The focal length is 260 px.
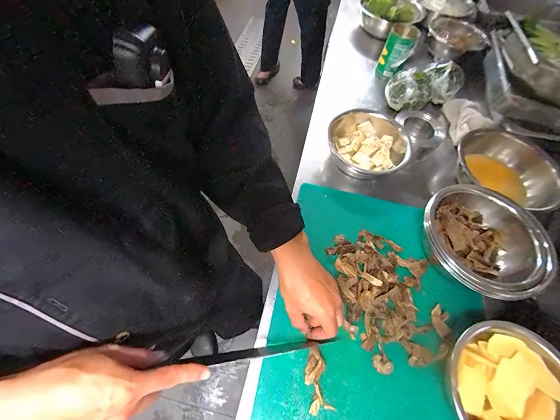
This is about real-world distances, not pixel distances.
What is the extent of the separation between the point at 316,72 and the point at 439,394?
1.881 meters

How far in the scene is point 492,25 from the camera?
0.785 metres

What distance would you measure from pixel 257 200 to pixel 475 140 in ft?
1.853

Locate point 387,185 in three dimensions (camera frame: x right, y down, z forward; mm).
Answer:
(236, -53, 572)

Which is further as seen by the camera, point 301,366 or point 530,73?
point 530,73

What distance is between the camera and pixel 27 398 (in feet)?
0.716

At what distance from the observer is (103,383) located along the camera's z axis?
0.235m

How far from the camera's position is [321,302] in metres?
0.340

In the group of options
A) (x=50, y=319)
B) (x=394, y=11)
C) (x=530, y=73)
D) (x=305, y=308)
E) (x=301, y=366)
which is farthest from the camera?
(x=394, y=11)

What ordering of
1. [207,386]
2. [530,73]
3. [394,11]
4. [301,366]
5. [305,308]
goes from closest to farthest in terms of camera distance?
[305,308]
[301,366]
[530,73]
[394,11]
[207,386]

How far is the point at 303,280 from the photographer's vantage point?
0.344 metres

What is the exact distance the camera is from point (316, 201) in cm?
51.3

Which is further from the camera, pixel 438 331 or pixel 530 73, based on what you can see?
pixel 530 73

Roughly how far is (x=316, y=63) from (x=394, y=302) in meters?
1.776

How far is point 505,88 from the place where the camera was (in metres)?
0.568

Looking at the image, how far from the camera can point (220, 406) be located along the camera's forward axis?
1.047 m

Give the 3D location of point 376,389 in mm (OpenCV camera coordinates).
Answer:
(138, 256, 371)

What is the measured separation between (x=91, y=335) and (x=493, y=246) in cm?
62.5

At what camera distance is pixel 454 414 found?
0.365 m

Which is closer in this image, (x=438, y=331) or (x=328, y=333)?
(x=328, y=333)

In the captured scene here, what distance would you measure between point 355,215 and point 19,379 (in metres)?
0.477

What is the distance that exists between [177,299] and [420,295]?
38.2cm

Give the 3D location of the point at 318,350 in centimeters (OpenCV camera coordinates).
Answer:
(5.7, 20.4, 37.9)
